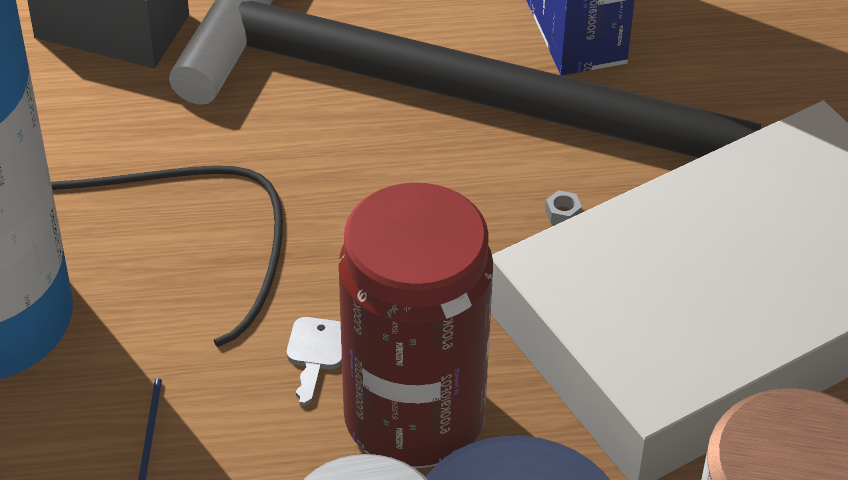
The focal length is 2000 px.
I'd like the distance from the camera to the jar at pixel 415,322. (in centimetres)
82.5 cm.
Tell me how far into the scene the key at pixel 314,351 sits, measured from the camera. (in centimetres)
94.9 cm.
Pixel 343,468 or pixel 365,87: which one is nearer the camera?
Pixel 343,468.
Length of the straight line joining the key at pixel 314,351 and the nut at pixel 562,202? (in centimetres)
15.7 cm.
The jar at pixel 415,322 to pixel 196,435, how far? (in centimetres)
15.0 cm.
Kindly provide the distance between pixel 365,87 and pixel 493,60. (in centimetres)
7.2 cm.
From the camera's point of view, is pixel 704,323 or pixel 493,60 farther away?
Pixel 493,60.
